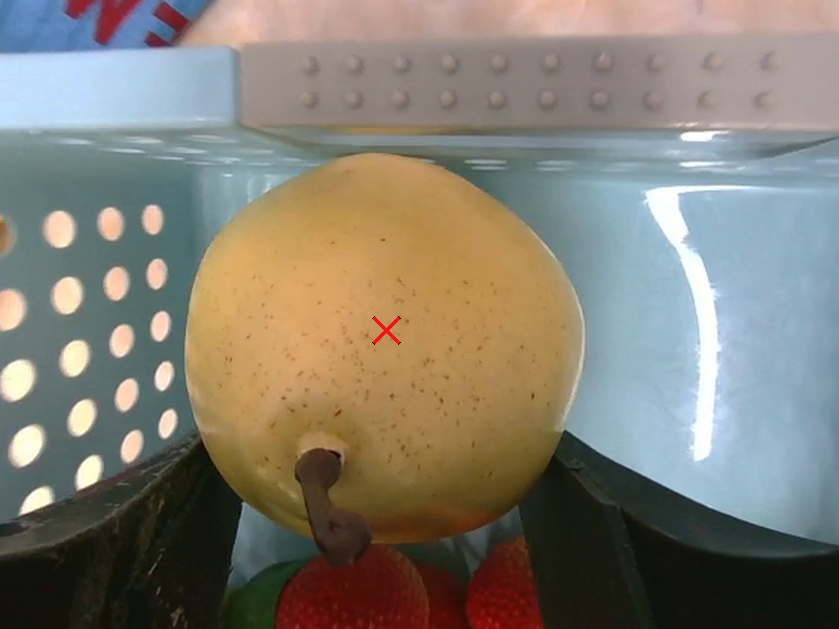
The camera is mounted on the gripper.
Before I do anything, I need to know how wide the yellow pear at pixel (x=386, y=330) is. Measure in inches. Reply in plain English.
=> roughly 2.7 inches
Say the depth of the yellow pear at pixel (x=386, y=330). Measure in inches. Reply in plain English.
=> Roughly 3.4 inches.
